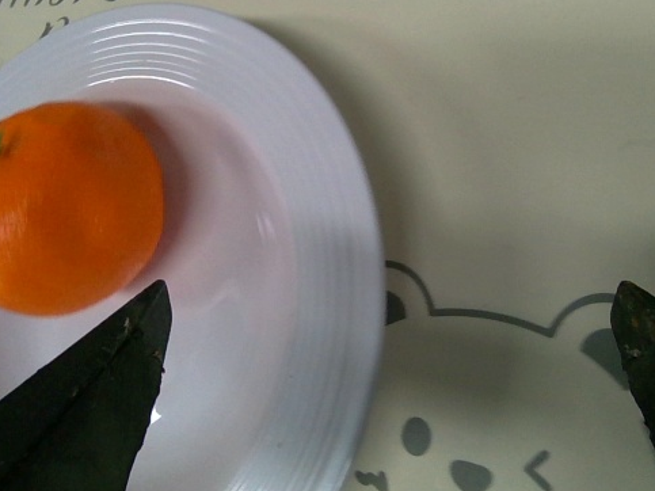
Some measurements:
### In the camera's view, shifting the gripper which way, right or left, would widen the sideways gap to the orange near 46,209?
Right.

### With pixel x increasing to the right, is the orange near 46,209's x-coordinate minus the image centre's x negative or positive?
Negative.

